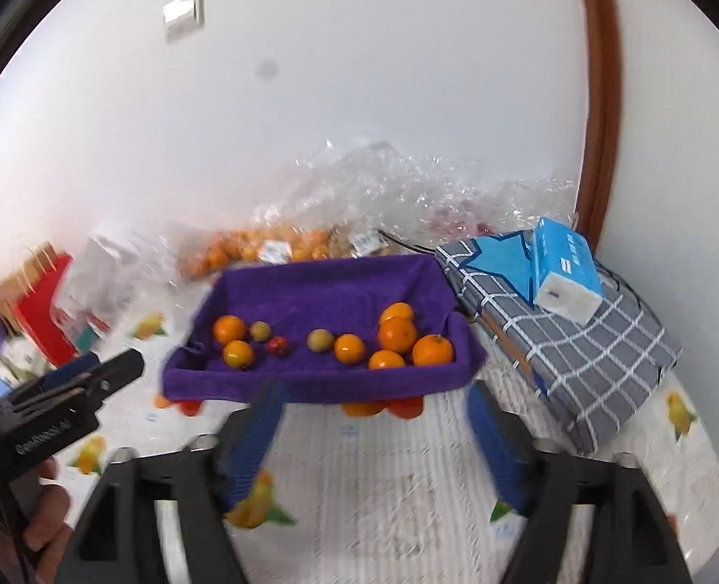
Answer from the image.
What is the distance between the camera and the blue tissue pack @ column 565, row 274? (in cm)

It's about 29.9 centimetres away.

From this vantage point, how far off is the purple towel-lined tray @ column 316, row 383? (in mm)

Close to 281 millimetres.

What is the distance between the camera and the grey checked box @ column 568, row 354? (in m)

It's 0.274 metres away.

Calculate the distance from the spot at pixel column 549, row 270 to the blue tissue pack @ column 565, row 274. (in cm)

Best guess: 2.1 centimetres.

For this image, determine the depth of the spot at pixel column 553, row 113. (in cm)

43.3 centimetres, roughly.

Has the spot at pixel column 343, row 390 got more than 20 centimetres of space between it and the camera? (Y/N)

Y

